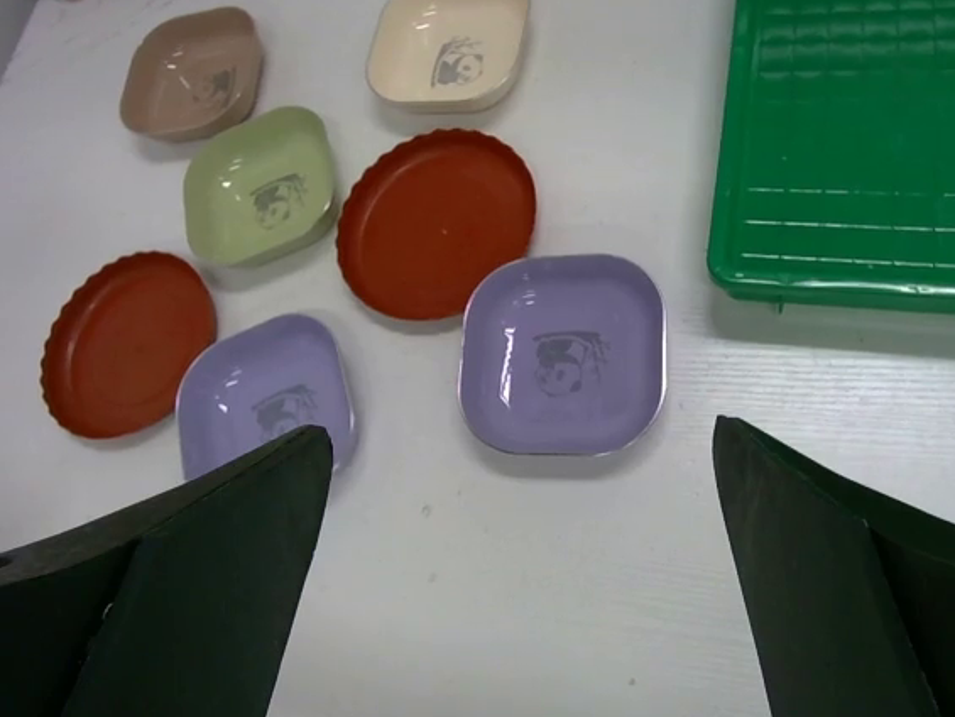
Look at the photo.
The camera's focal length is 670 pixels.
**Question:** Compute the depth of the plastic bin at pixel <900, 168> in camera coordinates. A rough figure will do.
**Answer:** Roughly 0.48 m.

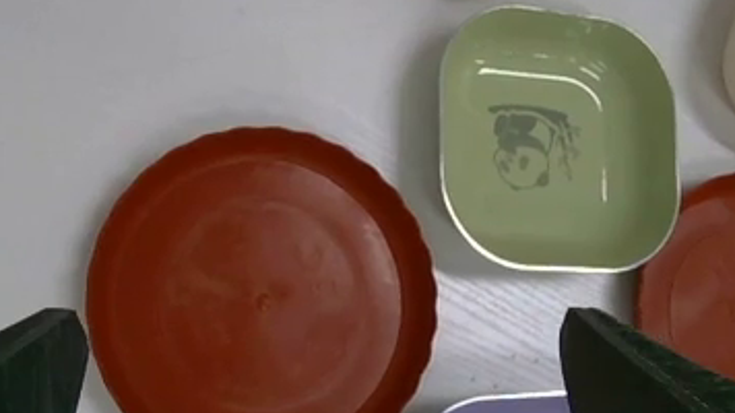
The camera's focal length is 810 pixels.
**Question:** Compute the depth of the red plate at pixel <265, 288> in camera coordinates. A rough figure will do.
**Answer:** Roughly 0.41 m.

